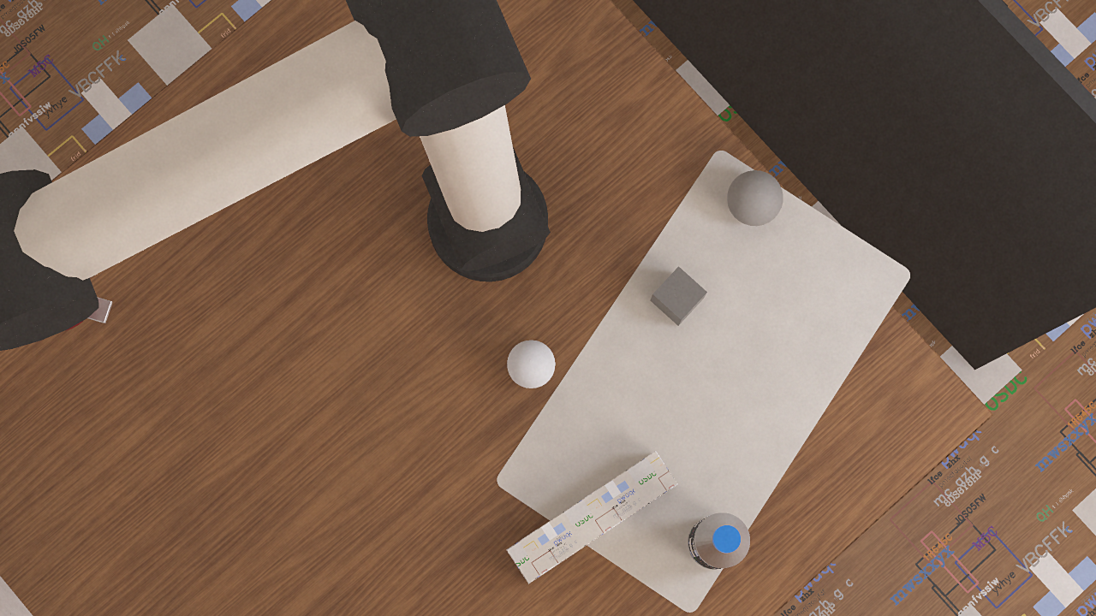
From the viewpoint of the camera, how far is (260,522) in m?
2.075

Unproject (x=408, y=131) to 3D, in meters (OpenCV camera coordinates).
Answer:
(-0.110, -0.139, 1.392)

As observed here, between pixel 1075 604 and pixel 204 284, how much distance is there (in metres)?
1.641

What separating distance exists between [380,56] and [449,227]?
0.644 metres

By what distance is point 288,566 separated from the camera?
6.781ft

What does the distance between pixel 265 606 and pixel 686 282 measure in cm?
62.0

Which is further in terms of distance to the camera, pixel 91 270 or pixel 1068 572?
pixel 1068 572

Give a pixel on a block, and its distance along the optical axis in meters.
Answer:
[678, 296], 2.075 meters

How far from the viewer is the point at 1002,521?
2993 mm

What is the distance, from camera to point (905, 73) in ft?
7.685

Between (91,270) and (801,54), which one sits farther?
(801,54)

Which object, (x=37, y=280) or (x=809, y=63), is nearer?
(x=37, y=280)

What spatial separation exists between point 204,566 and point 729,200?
2.473ft

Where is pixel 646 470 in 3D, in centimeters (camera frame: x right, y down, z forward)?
(11.5, 18.8, 204.9)

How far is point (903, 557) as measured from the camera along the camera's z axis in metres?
2.982

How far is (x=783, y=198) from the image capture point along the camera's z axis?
6.897 feet

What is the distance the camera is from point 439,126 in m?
1.415

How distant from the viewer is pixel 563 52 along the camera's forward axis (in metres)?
2.171
